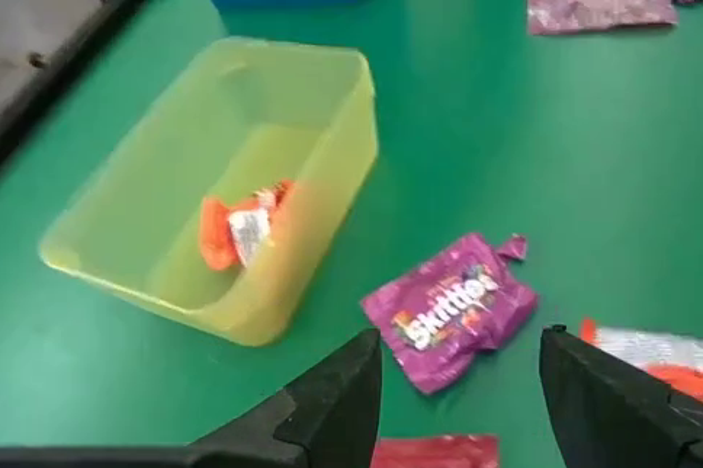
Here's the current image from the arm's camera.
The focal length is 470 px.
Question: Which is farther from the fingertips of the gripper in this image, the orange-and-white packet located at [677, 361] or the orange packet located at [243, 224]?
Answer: the orange packet

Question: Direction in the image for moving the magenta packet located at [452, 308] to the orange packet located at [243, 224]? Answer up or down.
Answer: up

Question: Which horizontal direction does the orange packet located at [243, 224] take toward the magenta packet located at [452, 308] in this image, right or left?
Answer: right

